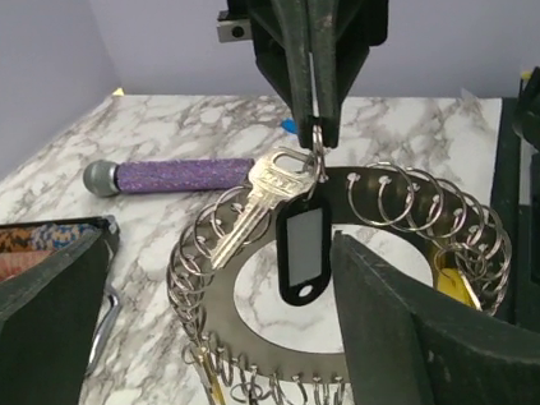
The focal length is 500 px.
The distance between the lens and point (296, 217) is 18.0 cm.
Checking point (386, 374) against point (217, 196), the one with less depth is point (386, 374).
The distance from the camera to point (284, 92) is 20.4 cm.
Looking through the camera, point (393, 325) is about 9.6 cm away.
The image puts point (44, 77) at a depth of 84.8 cm.
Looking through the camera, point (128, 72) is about 99.9 cm away.
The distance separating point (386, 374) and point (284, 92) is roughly 13.0 cm.
